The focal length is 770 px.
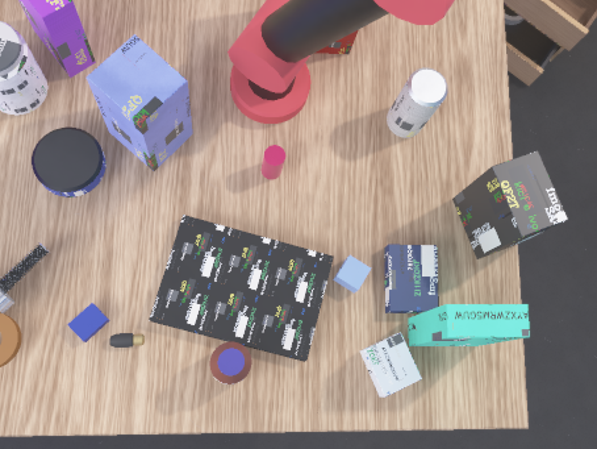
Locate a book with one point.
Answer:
(242,289)

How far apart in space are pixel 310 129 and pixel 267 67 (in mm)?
189

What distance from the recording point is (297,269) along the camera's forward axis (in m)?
0.997

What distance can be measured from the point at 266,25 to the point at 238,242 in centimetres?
28.3

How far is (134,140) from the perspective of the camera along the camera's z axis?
0.941 m

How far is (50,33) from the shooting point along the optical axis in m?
0.912

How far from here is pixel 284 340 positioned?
97.7cm

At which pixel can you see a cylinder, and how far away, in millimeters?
(272, 162), 975 millimeters

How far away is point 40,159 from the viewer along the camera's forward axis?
980 millimetres

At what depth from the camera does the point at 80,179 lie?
0.980 metres

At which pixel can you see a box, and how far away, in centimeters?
(391, 365), 97.2 centimeters

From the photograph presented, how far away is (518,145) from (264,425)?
3.741 feet

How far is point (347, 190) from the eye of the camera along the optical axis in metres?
1.048

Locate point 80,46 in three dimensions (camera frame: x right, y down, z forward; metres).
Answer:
(-0.274, -0.225, 0.985)

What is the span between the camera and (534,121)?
73.47 inches

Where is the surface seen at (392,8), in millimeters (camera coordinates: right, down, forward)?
(78, -180, 625)

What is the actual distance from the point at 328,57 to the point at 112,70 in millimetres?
346
